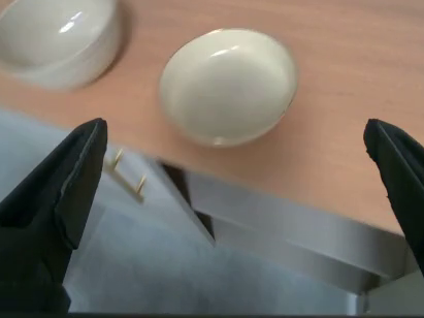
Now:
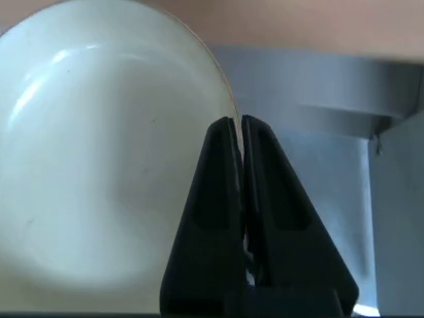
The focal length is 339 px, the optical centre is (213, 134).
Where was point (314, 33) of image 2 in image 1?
[322, 196]
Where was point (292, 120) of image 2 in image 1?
[285, 259]
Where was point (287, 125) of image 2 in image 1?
[279, 263]
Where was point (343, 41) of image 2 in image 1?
[343, 207]
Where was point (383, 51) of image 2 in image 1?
[372, 221]
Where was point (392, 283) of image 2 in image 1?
out of view
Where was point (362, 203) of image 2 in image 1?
out of view
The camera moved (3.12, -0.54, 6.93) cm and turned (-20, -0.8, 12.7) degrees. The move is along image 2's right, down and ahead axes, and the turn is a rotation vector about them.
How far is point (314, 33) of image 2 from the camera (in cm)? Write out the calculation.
In image 1: (322, 196)
Lens distortion: small
With the camera's turn undone = (322, 196) rotated by (20, 0.8, -12.7) degrees = (326, 51)
Parallax in y = 51 - 33 = 18 px
Pixels from centre = 51 - 134 = -83 px
Depth = (focal length · move down - pixels from centre · move ahead) / parallax = (339 · (-0.54) - (-83) · 6.93) / 18 = (-183.06 - (-575.19)) / 18 = 392.13 / 18 = 21.8 cm
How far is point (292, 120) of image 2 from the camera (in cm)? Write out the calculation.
In image 1: (285, 259)
Lens distortion: small
With the camera's turn undone = (285, 259) rotated by (20, 0.8, -12.7) degrees = (298, 118)
Parallax in x = 298 - 292 = 6 px, too small to triangulate
Depth ≈ 85.6 cm
